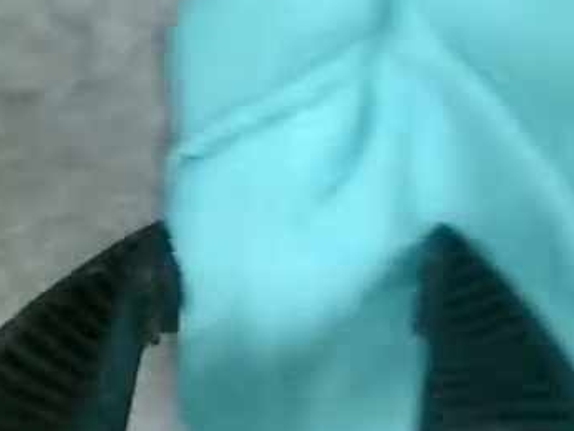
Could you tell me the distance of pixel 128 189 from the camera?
0.362ft

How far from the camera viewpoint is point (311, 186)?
110mm

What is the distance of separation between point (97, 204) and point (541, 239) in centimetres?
6.5

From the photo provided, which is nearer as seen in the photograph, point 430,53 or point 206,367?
point 430,53

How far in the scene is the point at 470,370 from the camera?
0.096m

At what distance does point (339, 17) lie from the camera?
0.316 ft

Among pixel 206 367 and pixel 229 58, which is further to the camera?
pixel 206 367

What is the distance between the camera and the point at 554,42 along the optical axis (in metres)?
0.095

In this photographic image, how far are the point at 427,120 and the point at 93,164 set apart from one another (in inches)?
1.89

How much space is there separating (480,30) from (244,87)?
31 mm

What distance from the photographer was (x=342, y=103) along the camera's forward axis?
0.103 metres

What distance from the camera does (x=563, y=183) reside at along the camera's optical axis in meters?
0.107

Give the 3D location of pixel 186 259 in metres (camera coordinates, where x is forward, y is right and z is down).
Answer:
(0.117, -0.016, 0.007)

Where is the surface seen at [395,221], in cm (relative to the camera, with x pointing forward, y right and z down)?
(11.4, 1.6, 0.1)

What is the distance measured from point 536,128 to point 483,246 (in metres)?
0.020

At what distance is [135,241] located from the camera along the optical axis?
4.49 inches

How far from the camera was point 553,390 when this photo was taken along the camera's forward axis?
0.093 m

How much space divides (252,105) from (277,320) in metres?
0.037

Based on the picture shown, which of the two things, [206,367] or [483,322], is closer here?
[483,322]

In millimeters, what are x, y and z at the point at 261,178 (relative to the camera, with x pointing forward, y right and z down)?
(109, -4, -5)

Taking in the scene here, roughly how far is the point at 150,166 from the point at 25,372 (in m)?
0.033
